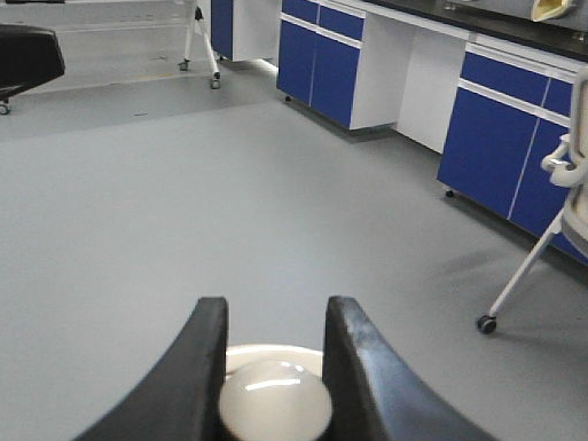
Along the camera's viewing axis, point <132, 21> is 340 centimetres out.
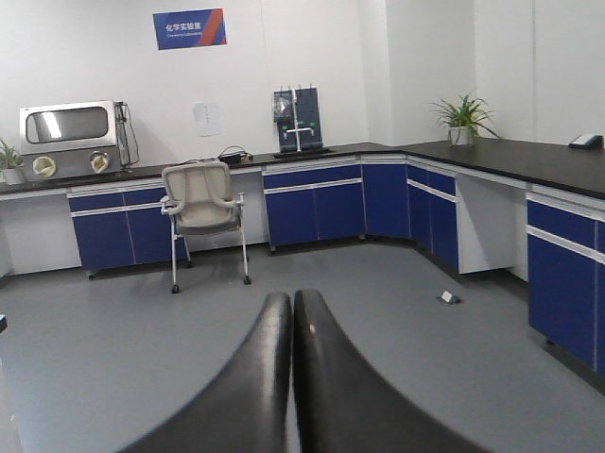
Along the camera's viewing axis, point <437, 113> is 363 centimetres out.
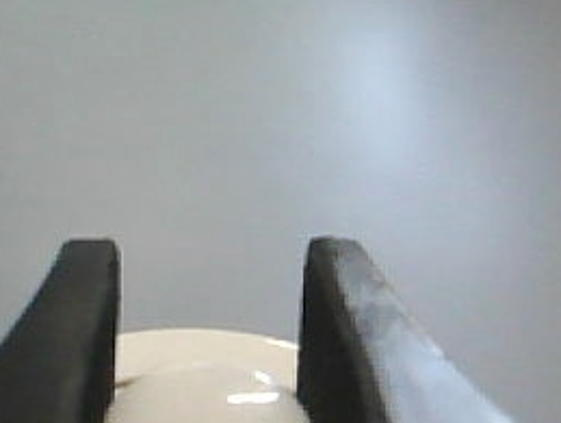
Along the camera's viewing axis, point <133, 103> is 222 centimetres out.
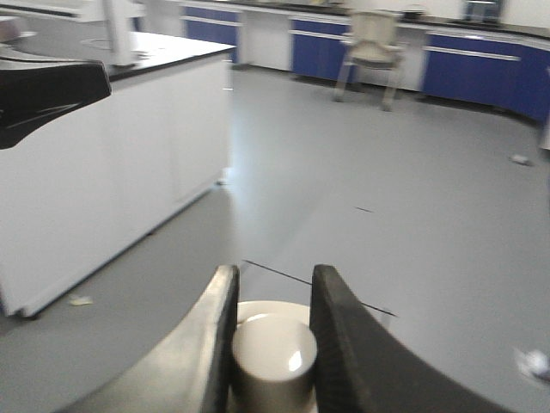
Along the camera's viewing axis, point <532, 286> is 184 centimetres out.
